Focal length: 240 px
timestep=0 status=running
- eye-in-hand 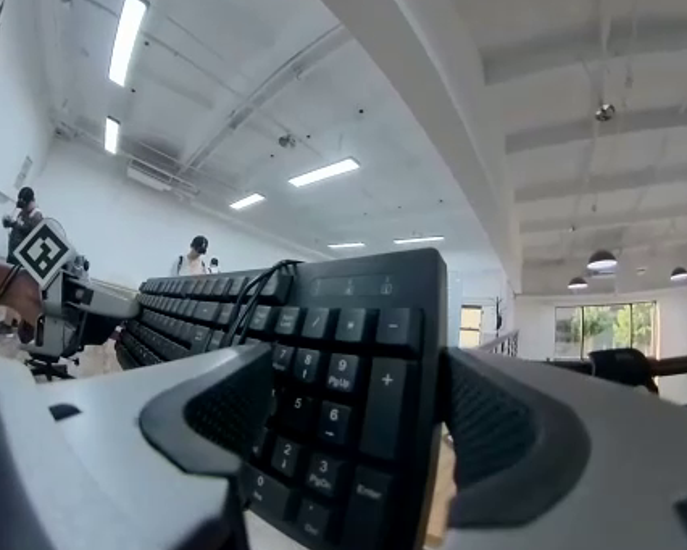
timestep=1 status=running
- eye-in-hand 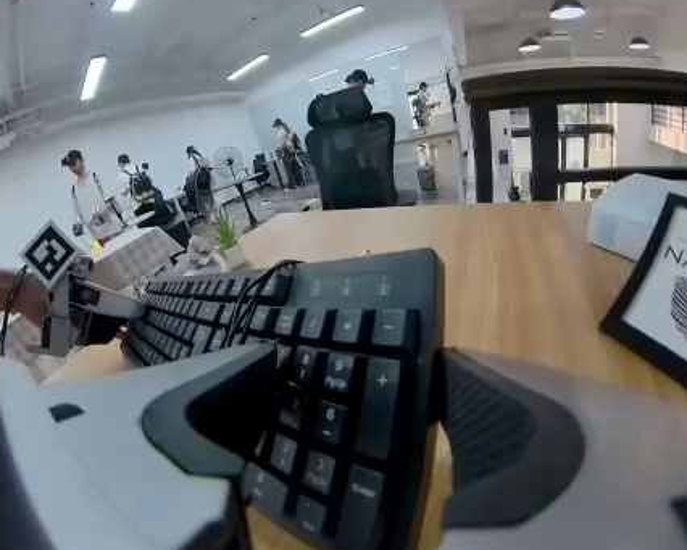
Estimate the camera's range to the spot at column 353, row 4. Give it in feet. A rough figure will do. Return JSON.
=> {"result_ft": 9}
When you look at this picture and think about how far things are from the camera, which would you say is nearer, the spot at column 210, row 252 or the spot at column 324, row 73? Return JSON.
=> {"result": "spot at column 210, row 252"}
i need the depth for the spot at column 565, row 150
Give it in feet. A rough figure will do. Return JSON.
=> {"result_ft": 16}
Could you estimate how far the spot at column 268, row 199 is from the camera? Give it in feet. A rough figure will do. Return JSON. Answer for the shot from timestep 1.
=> {"result_ft": 16}
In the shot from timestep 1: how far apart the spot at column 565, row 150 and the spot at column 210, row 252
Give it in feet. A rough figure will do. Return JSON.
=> {"result_ft": 28}
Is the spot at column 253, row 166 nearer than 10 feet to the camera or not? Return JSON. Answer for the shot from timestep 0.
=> {"result": false}
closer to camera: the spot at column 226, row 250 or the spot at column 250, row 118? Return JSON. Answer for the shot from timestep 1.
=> {"result": "spot at column 226, row 250"}
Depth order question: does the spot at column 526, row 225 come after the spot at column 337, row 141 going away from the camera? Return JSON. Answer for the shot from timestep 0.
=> {"result": true}
